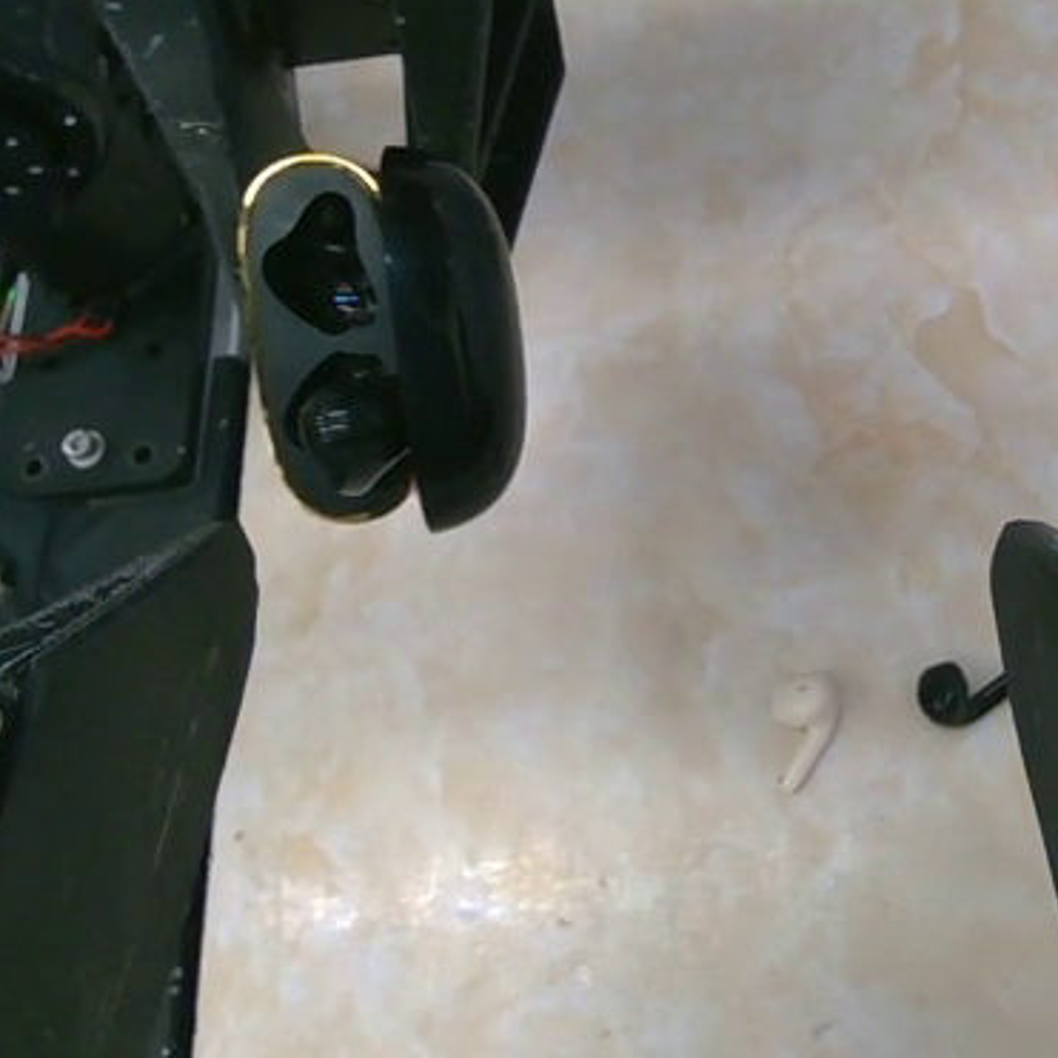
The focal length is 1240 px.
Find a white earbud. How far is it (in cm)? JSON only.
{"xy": [802, 700], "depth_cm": 35.1}
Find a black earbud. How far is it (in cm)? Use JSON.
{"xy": [953, 708], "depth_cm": 34.6}
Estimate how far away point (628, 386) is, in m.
0.410
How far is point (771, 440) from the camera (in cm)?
39.5
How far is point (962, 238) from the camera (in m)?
0.413
